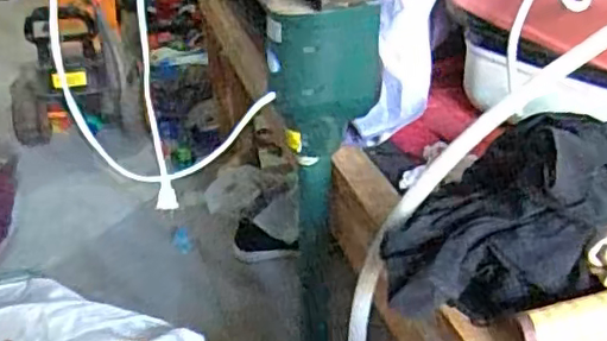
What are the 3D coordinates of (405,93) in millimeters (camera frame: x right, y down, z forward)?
(120, -90, 833)

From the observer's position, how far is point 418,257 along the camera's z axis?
0.638 metres

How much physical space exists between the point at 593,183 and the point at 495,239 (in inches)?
3.61

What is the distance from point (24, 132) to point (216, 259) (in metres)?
0.633

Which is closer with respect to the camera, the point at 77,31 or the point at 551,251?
the point at 551,251

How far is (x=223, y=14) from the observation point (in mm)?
1301

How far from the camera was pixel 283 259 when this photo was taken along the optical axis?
1.430 metres

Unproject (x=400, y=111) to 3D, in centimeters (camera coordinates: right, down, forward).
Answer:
(11.5, -7.0, 84.3)

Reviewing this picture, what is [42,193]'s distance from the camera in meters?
1.577

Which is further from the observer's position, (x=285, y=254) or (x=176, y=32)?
(x=176, y=32)

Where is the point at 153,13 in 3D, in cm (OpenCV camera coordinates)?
(-46.8, -49.1, 225.2)

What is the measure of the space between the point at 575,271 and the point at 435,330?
0.139 metres

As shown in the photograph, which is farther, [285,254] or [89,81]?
[89,81]

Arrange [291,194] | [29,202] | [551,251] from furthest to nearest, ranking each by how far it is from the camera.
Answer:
[29,202], [291,194], [551,251]

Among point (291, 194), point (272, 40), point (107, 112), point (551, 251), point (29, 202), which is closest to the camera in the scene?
point (551, 251)

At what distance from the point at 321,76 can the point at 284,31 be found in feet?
0.194

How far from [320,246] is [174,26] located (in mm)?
1084

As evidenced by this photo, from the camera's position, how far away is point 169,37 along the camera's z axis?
86.70 inches

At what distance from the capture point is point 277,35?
0.720 metres

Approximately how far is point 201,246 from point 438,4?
0.799 metres

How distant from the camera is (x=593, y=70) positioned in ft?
2.270

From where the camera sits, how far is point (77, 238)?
1538 millimetres

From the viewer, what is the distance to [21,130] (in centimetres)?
174.5
